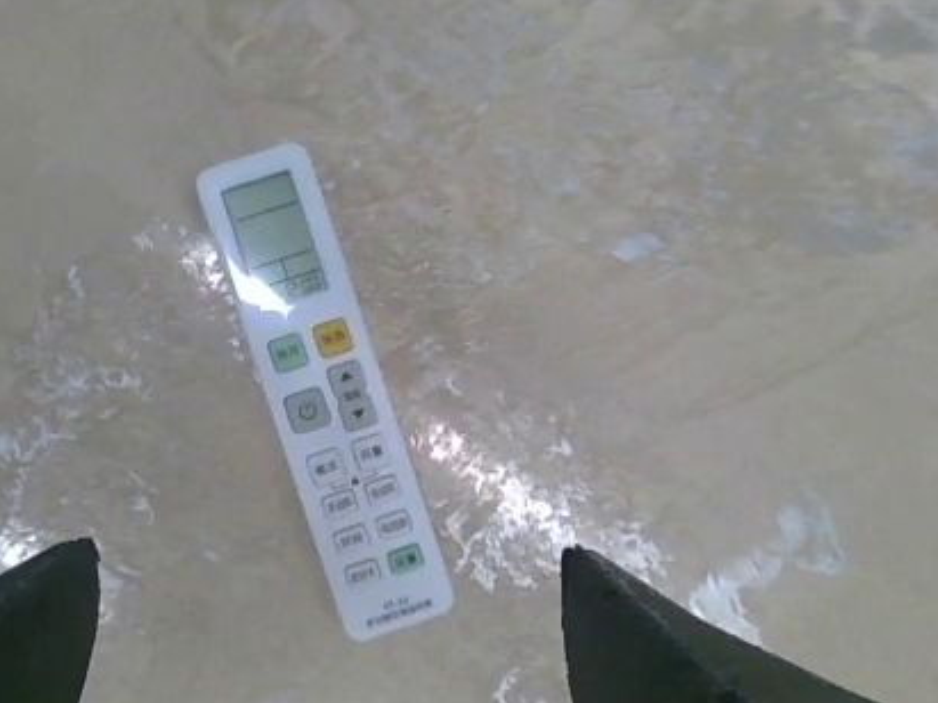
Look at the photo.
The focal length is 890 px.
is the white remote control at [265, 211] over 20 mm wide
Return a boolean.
True

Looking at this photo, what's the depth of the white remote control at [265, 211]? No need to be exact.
About 266 mm from the camera.

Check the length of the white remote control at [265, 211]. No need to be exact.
around 147 mm

